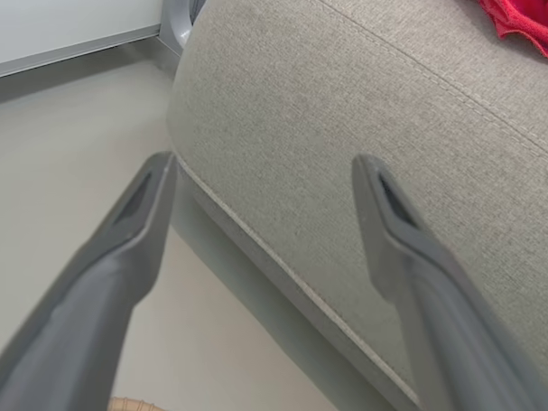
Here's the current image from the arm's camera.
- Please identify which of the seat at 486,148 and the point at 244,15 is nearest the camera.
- the seat at 486,148
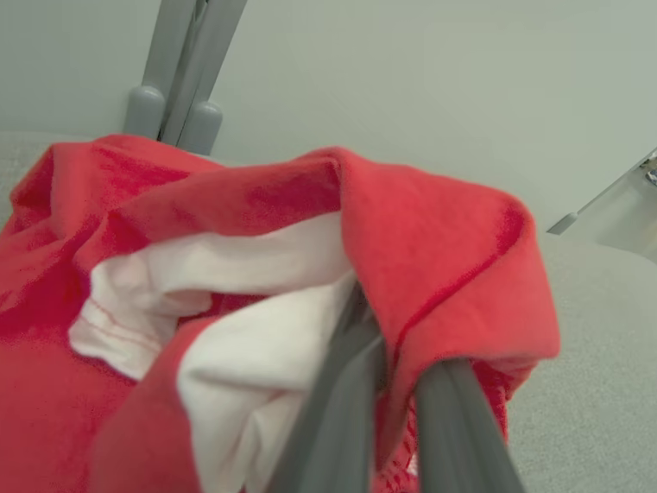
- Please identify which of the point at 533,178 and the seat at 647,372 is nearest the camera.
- the seat at 647,372
